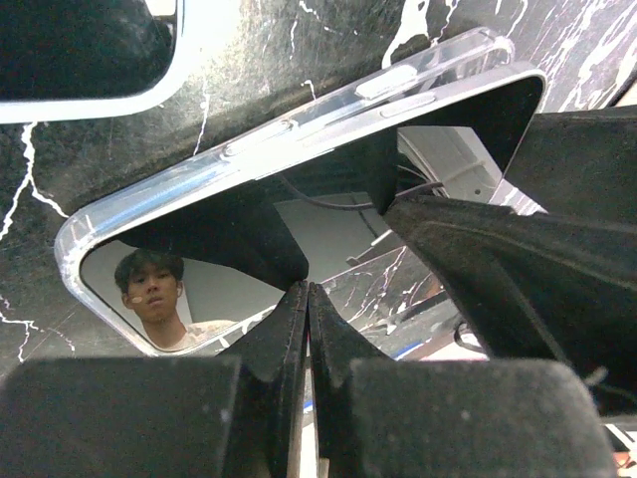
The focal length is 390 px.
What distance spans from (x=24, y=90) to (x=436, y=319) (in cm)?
35.8

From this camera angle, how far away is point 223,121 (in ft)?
0.32

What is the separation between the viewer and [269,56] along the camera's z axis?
9.4 cm

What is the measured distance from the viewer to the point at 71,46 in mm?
61

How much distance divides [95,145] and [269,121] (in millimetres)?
43

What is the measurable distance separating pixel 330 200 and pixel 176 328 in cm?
6.8

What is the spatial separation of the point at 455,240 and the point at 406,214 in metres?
0.02

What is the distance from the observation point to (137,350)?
0.469ft

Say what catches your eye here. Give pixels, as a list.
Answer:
- clear case (149, 194)

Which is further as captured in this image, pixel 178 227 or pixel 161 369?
pixel 178 227

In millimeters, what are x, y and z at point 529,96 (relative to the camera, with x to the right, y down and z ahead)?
(70, -47, 124)

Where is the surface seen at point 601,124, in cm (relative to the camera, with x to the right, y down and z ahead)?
(9.5, -3.8, 12.6)

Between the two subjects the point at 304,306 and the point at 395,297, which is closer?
the point at 304,306

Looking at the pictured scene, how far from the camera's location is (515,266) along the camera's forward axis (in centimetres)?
10.2

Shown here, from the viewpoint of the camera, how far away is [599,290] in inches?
3.35

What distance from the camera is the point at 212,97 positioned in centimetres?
9.3

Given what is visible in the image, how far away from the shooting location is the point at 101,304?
0.338 ft

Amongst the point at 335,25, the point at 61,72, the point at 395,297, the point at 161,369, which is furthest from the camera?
the point at 395,297
